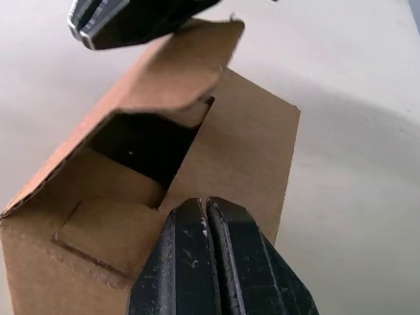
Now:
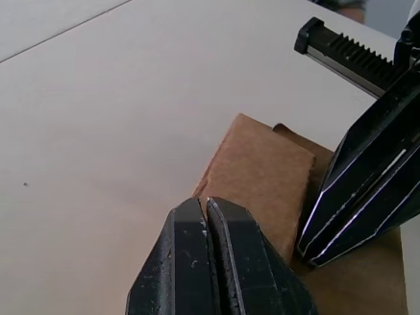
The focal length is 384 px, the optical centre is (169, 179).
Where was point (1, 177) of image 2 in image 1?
out of view
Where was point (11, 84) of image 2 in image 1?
out of view
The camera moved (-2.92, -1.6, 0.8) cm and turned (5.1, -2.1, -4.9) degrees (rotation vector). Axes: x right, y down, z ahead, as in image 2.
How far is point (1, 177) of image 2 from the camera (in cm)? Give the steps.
In image 1: out of view, so can't triangulate
Estimated depth ≈ 18.4 cm
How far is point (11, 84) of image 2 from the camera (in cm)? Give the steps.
In image 1: out of view, so can't triangulate
Estimated depth ≈ 24.2 cm
